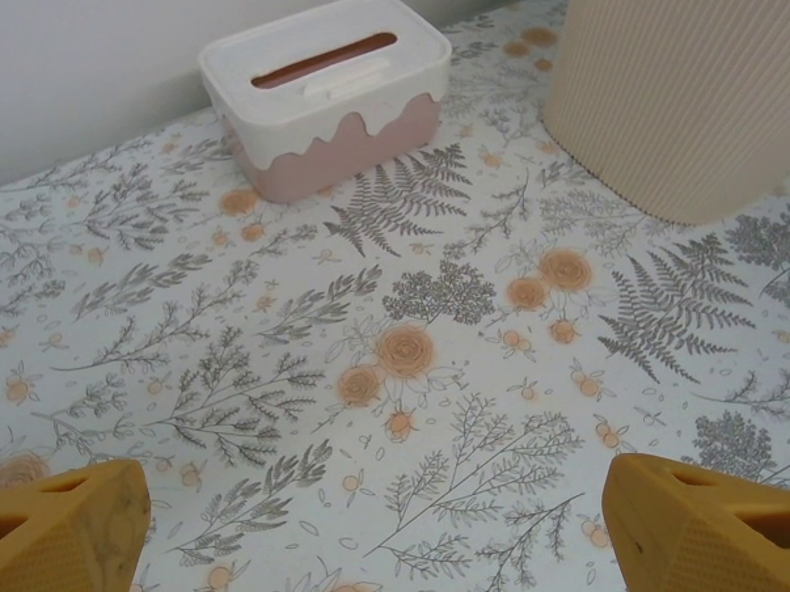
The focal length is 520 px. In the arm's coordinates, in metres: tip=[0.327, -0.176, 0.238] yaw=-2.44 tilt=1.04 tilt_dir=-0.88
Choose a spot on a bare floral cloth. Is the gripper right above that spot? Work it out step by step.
Bare floral cloth: pixel (375, 385)
Spot straight below the gripper: (377, 586)
Offset right in the picture ≈ 0.000 m
Offset up in the picture ≈ 0.121 m
Picture right, in the arm's axes = (cos(yaw), sin(yaw)) = (cos(-2.44), sin(-2.44)) = (-0.764, -0.645)
Picture up, in the arm's axes = (-sin(yaw), cos(yaw)) = (0.645, -0.764)
Move = offset right × picture right + offset up × picture up = 0.000 × (-0.764, -0.645) + 0.121 × (0.645, -0.764) = (0.078, -0.092) m
New position = tip + move = (0.327, -0.176) + (0.078, -0.092) = (0.405, -0.268) m
Distance to move = √(0.078² + (-0.092)²) = 0.121 m
Lined up (within 0.02 m)? 0.121 ≥ 0.02, so no
